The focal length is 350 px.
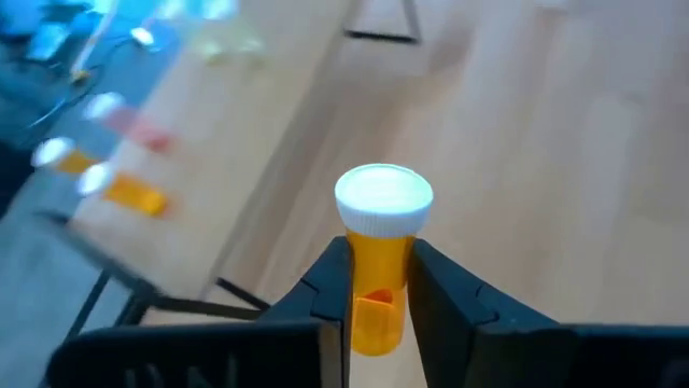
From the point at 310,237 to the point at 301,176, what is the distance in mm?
88

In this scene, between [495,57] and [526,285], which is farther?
[495,57]

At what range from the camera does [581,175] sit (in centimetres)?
34.9

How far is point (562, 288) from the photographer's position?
31.8 centimetres

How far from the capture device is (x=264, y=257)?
1.432 feet

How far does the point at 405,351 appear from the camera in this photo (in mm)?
343

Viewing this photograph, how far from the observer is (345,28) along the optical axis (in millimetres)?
334

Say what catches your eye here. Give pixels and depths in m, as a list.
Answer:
- white-capped orange medicine bottle [378,253]: 0.098 m

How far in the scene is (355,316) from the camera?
0.373 ft

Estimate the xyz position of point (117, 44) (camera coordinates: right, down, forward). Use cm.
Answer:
(-134.6, -89.8, 202.4)

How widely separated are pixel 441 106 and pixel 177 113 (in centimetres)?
30.6

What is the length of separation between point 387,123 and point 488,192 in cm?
15.6

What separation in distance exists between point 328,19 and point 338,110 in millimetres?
153

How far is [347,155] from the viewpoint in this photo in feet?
1.485

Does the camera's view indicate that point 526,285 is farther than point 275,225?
No

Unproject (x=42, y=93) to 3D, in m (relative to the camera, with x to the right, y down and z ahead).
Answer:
(-1.813, -0.622, 2.051)

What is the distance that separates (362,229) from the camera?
9.4 cm

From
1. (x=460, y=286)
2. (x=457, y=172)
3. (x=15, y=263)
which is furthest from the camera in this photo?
(x=15, y=263)
